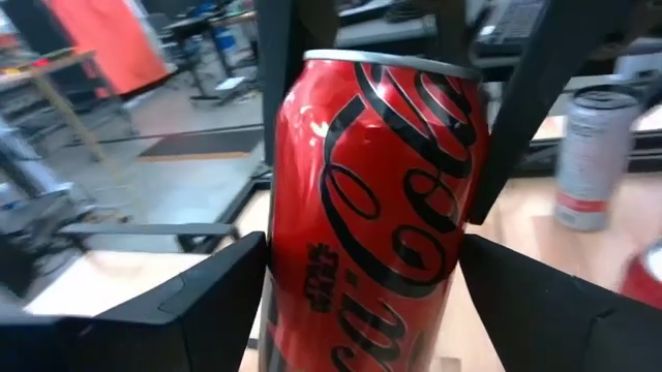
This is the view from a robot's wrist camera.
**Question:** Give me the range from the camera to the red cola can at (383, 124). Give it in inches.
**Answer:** 3.1 in

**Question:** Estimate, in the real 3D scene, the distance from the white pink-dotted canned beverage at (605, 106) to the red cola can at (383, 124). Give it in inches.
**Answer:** 13.6 in

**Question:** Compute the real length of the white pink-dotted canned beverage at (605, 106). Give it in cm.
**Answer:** 15.7 cm

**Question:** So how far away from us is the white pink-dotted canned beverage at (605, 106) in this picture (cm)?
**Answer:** 31.4 cm

